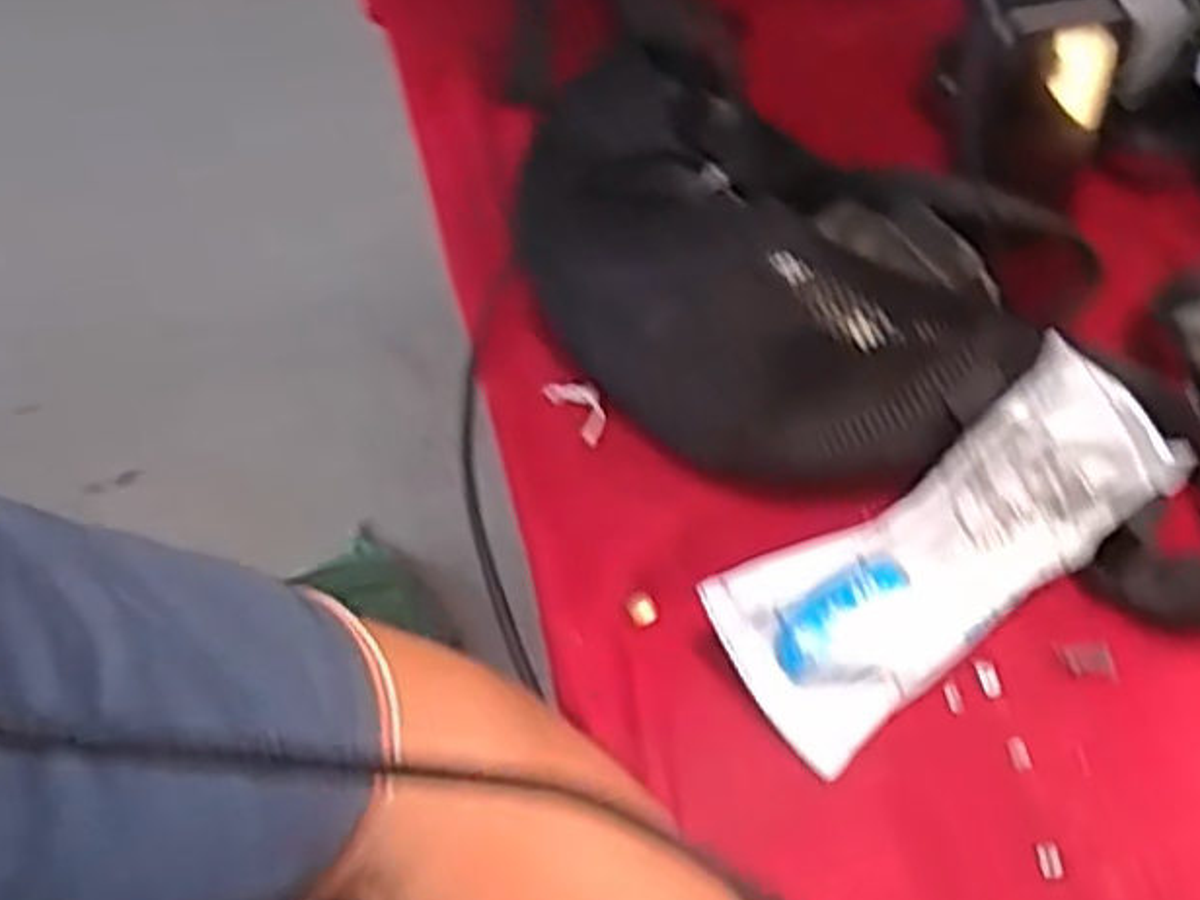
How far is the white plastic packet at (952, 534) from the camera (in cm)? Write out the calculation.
Edges: (750, 698), (1122, 383)
Real size ≈ 18.2 cm
Size in the image = √((1122 − 750)² + (698 − 383)²) = 487 px
Focal length ≈ 1180 px
Depth = focal length × real size / size in the image = 1180 × 18.2 / 487 = 44.1 cm
